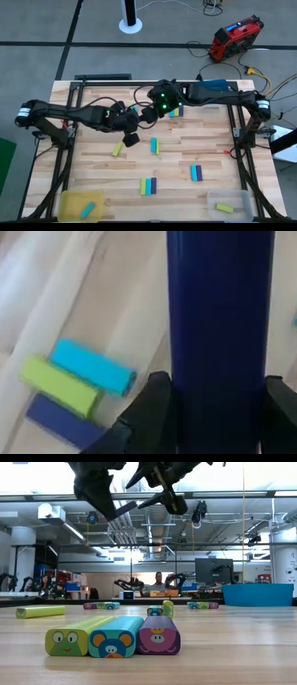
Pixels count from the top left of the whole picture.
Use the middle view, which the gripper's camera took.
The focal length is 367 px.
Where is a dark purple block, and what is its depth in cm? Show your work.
Position in the image: (217, 314)
Edges: (169, 326), (266, 326)
Span in the image = 266 − 169 = 97 px
Real span ≈ 2.3 cm
Distance = focal length × real span ÷ span in the image = 367 × 2.3 ÷ 97 = 8.7 cm
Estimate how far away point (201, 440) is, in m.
0.097
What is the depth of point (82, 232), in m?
0.365
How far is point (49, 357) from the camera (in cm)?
34.0
